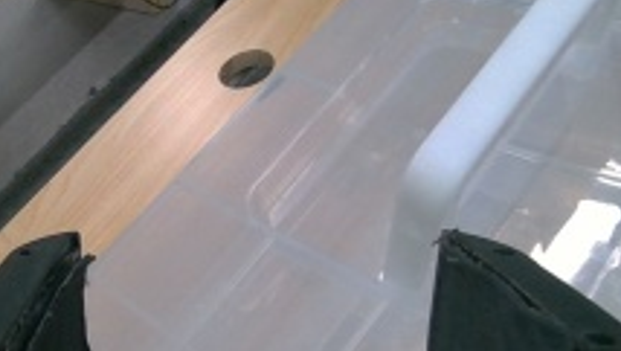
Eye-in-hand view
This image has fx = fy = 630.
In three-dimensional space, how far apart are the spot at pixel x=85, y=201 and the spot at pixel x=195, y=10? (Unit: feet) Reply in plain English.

A straight line from the spot at pixel x=85, y=201 to the spot at pixel x=195, y=10 would be 4.5 feet long.

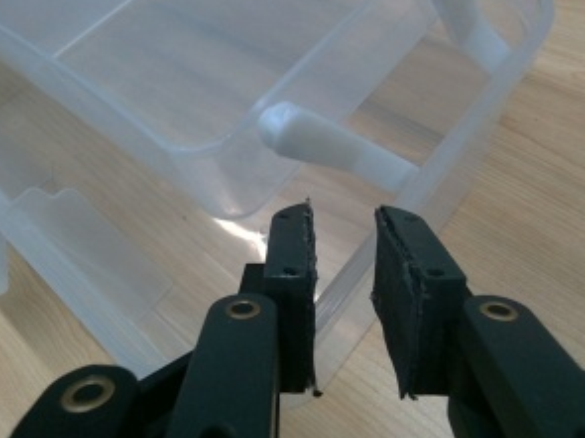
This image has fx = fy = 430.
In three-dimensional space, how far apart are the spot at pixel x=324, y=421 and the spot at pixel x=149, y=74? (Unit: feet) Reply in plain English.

A straight line from the spot at pixel x=324, y=421 to the spot at pixel x=149, y=74 would be 0.8 feet long.

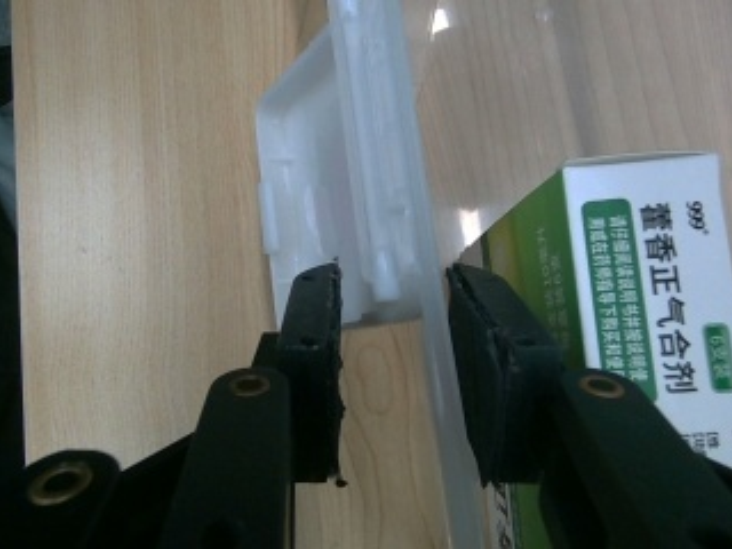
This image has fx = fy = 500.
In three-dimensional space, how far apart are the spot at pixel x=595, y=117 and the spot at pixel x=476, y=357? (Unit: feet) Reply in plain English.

A straight line from the spot at pixel x=595, y=117 to the spot at pixel x=476, y=357 would be 0.5 feet long.

